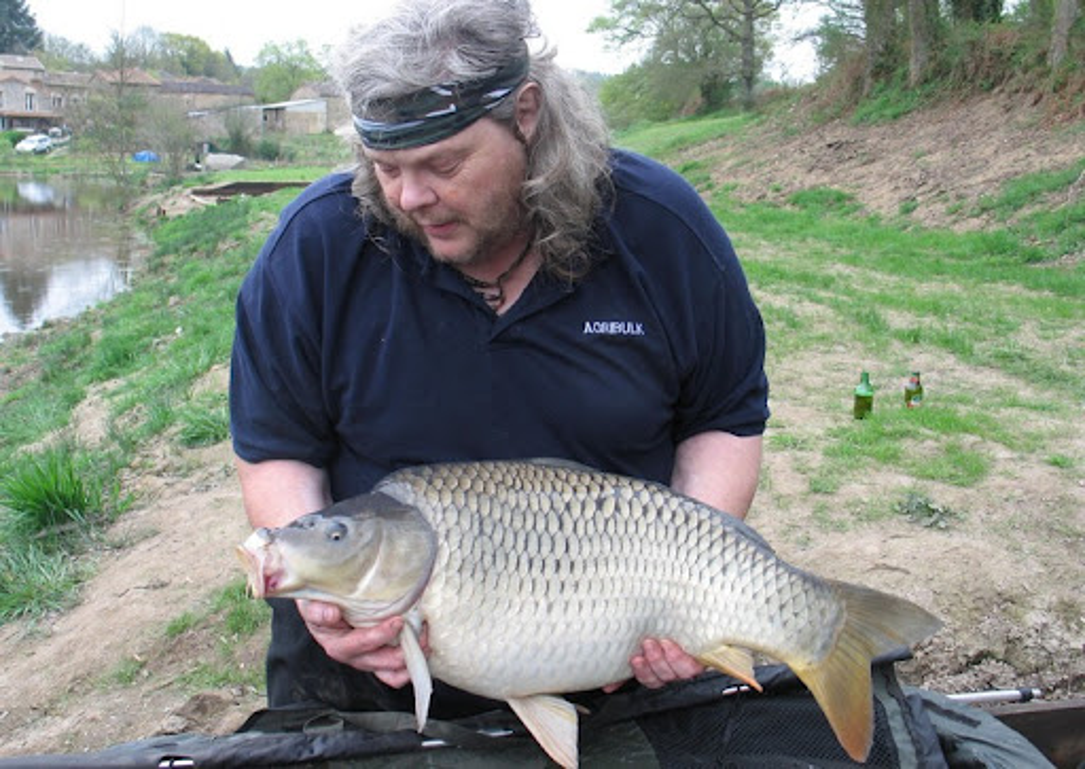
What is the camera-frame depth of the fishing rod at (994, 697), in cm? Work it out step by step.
Opposite edges: (950, 699), (1043, 695)
Physical size across the line of sight ≈ 21.5 cm
Size in pixels = sqrt((1043 - 950)^2 + (699 - 695)^2) = 93 px
Focal length ≈ 1070 px
Distance from the camera = focal length * physical size / size in pixels = 1070 * 21.5 / 93 = 247.4 cm
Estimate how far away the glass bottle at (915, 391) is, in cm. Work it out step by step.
Opposite edges: (913, 371), (913, 407)
Physical size across the line of sight ≈ 18.5 cm
Size in pixels = 407 - 371 = 36 px
Distance from the camera = focal length * physical size / size in pixels = 1070 * 18.5 / 36 = 549.9 cm
